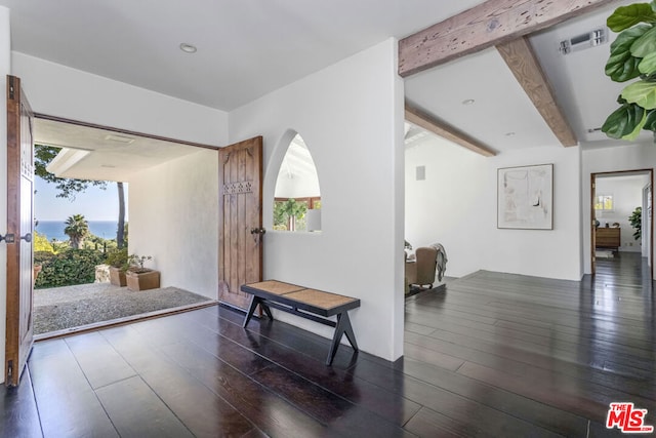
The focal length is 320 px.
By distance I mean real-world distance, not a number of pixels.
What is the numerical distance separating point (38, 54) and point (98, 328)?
2.59m

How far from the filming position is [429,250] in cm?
579

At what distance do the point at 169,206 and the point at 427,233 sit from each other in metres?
5.91

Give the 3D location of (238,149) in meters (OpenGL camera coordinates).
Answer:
(-1.12, 0.87, -3.99)

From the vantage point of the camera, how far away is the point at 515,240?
6.42 meters

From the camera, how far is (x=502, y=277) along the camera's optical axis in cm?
599

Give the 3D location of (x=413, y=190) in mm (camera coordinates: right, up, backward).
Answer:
(2198, 737, -8234)

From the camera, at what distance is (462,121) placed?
4543mm

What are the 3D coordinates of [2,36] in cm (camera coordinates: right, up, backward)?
(-223, 125, -220)

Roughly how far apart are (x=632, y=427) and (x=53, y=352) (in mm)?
4040

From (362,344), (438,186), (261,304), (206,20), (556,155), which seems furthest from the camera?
(438,186)

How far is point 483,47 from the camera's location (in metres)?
2.20

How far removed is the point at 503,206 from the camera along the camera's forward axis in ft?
21.4

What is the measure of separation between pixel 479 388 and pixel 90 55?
4.07 meters

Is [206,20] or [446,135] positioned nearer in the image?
[206,20]

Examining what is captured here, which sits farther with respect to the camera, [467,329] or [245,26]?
[467,329]

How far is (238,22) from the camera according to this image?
2.35m

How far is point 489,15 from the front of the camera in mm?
2119

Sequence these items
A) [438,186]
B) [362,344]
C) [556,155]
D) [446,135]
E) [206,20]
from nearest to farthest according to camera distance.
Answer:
1. [206,20]
2. [362,344]
3. [446,135]
4. [556,155]
5. [438,186]

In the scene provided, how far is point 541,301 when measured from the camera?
430 centimetres

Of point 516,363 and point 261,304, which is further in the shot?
point 261,304

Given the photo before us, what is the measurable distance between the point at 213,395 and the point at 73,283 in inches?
366

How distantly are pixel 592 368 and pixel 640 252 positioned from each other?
10932 mm
